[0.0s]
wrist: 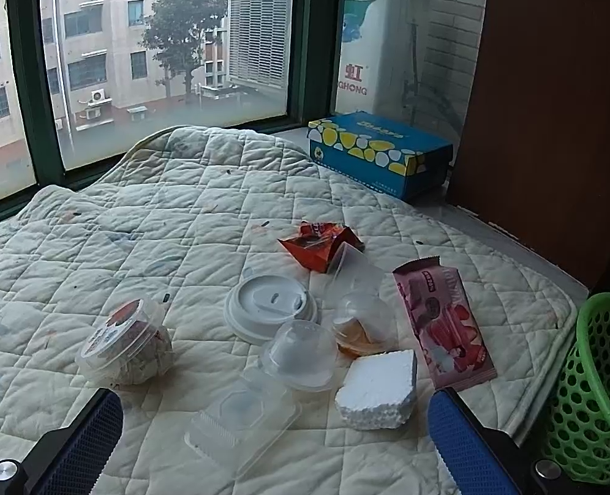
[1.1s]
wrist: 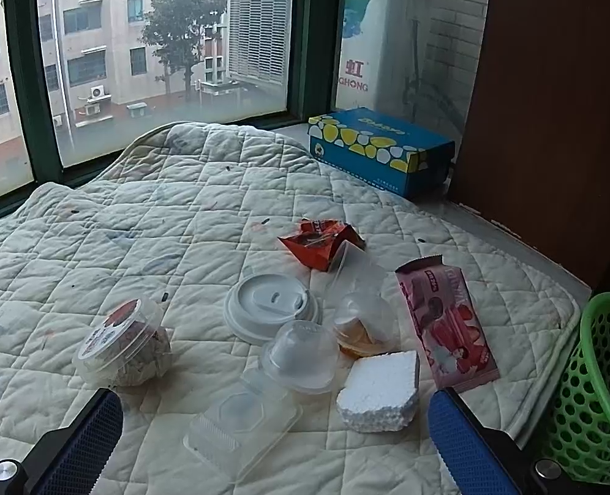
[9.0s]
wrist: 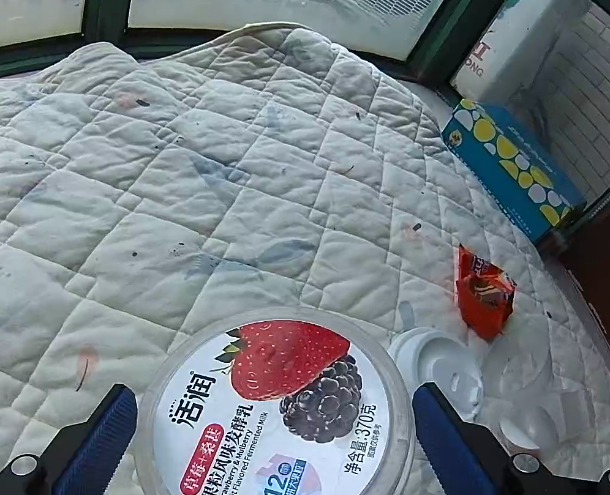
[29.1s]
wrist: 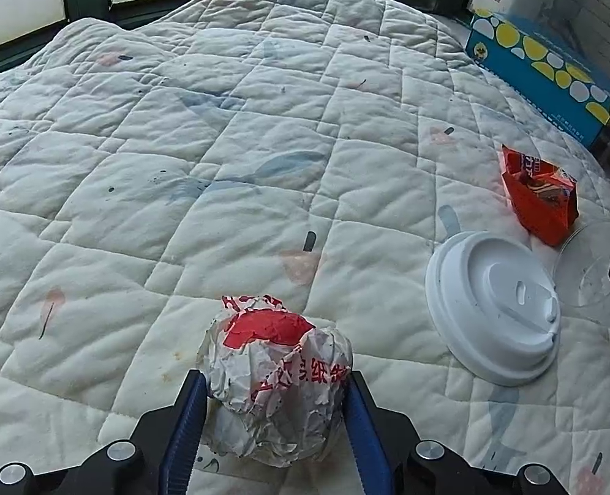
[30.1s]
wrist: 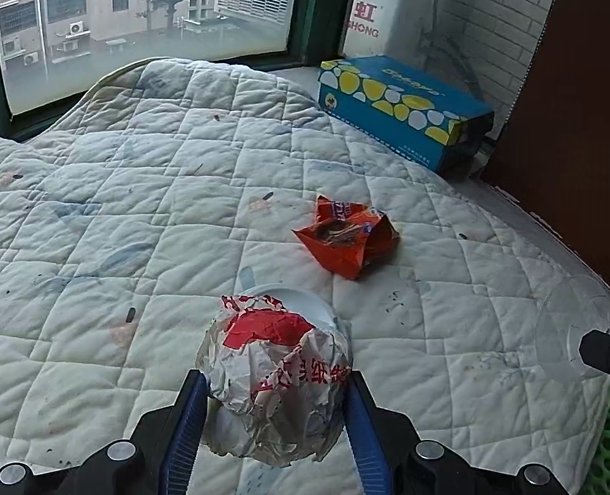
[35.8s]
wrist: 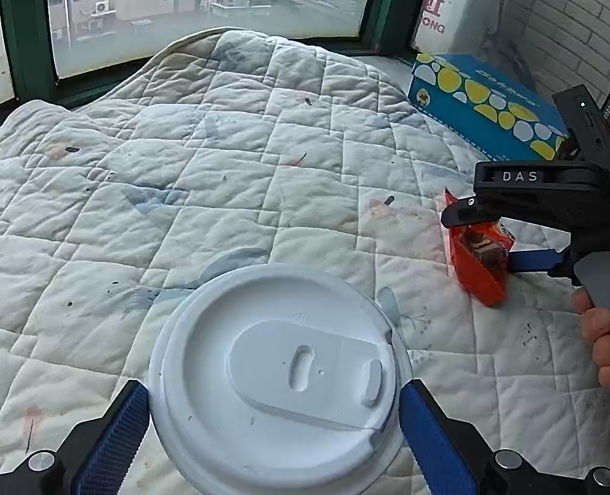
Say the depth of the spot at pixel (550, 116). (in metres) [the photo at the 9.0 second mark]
Approx. 0.986 metres.

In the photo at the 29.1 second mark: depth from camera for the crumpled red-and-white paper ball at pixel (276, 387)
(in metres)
Approx. 0.095 metres.

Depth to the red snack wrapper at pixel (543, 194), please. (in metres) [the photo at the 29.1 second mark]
Approx. 0.233 metres.

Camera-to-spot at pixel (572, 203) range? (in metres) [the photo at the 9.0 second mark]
Approx. 0.431 metres.

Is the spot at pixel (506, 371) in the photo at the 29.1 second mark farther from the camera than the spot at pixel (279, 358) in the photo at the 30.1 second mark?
Yes.

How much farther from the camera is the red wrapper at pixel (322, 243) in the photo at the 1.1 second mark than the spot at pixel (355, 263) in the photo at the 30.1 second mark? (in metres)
0.138 metres.

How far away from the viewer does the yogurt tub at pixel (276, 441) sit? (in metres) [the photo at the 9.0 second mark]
Approx. 0.105 metres.

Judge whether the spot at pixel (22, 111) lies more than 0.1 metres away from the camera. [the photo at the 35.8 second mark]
Yes.

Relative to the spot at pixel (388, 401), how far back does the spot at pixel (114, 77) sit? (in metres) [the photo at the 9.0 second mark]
Approx. 0.192 metres.

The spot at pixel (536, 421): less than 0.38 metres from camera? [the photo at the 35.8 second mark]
Yes.

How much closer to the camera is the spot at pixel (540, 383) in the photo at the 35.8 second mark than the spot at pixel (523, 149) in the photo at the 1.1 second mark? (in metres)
0.259 metres.

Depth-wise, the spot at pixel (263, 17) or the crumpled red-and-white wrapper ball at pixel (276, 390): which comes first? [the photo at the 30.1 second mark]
The crumpled red-and-white wrapper ball at pixel (276, 390).

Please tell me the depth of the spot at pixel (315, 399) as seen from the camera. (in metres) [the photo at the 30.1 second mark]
Approx. 0.098 metres.

